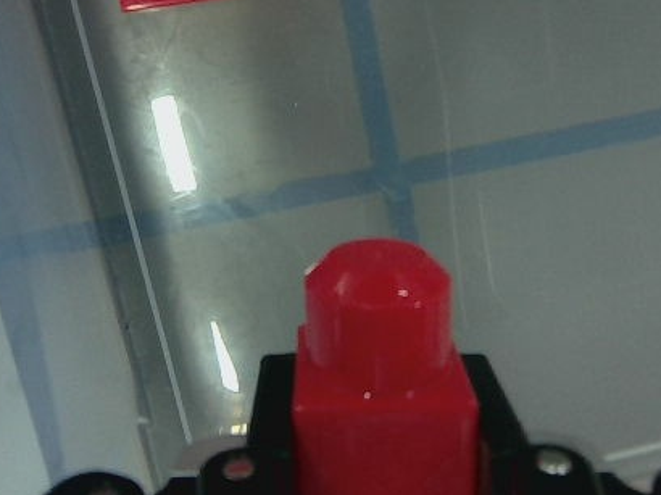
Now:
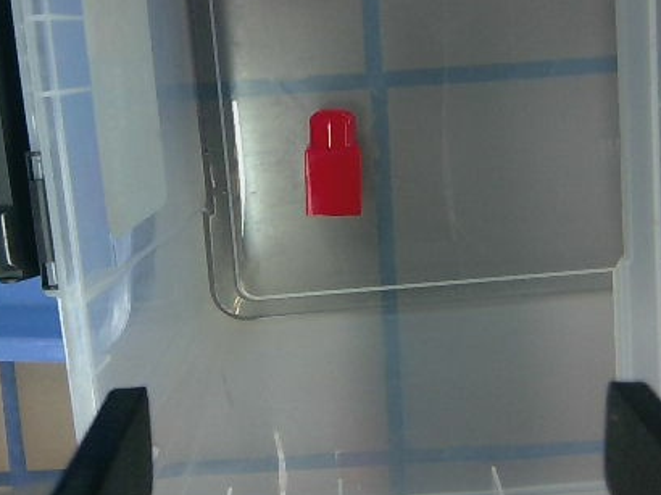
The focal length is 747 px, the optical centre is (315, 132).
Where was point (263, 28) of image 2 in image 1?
[192, 119]
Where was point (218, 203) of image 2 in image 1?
[159, 407]
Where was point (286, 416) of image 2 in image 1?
out of view
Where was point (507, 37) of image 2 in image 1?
[593, 82]
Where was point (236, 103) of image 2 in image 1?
[163, 246]
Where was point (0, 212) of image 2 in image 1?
out of view
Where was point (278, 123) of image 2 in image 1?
[238, 268]
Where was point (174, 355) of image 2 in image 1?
out of view
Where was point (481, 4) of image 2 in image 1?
[546, 32]
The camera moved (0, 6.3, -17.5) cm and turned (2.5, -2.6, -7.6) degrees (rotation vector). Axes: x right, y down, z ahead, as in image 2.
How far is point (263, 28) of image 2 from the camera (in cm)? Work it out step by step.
Match in image 1: (192, 119)
Lens distortion: small
With the camera's turn undone = (192, 119) rotated by (-2.5, 2.6, 7.6) degrees = (227, 138)
Parallax in y = 138 − 28 = 110 px
Pixels from centre = 138 − 132 = 6 px
Depth = (focal length × move down − pixels from centre × move ahead) ÷ parallax = (747 × 6.3 − 6 × (-17.5)) ÷ 110 = (4706.1 − (-105)) ÷ 110 = 4811.1 ÷ 110 = 43.7 cm
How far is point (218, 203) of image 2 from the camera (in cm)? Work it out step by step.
Match in image 1: (159, 407)
Lens distortion: small
With the camera's turn undone = (159, 407) rotated by (-2.5, 2.6, 7.6) degrees = (154, 421)
Parallax in y = 421 − 203 = 218 px
Pixels from centre = 421 − 132 = 289 px
Depth = (focal length × move down − pixels from centre × move ahead) ÷ parallax = (747 × 6.3 − 289 × (-17.5)) ÷ 218 = (4706.1 − (-5057.5)) ÷ 218 = 9763.6 ÷ 218 = 44.8 cm
